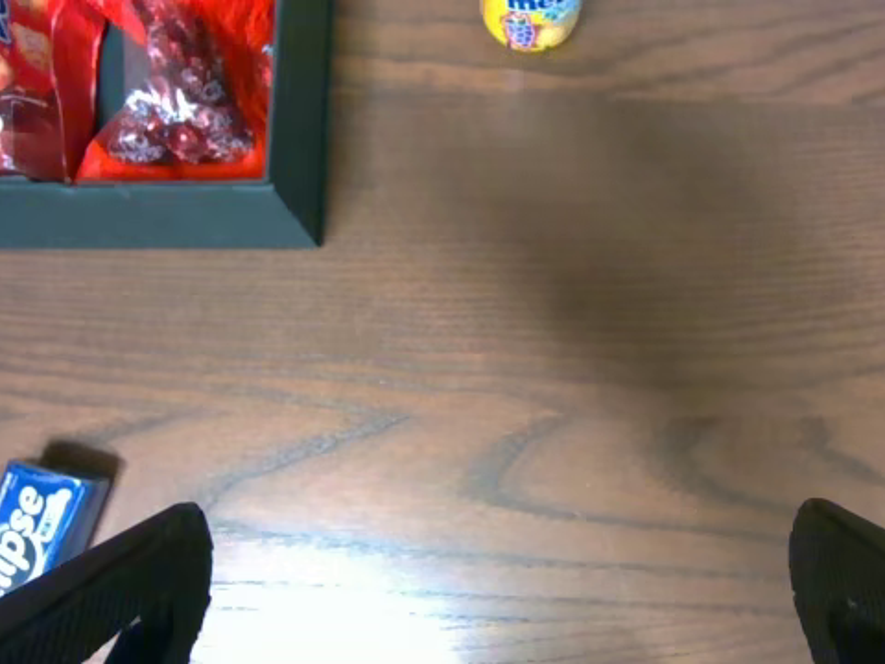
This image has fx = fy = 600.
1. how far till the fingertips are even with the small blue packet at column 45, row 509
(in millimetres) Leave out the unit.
133
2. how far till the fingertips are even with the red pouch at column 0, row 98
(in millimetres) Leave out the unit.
216
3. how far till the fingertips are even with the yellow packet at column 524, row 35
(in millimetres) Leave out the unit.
295
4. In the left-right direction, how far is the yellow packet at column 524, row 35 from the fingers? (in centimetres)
right 1.6
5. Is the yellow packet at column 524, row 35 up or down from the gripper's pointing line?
up
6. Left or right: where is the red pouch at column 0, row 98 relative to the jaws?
left
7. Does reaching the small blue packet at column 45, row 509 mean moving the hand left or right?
left
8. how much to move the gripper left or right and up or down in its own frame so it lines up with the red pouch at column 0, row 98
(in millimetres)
left 225, up 55
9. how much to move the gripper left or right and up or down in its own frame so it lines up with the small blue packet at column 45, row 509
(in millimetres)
left 199, down 111
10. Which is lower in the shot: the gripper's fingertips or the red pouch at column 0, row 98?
the gripper's fingertips
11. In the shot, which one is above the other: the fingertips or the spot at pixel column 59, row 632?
the fingertips
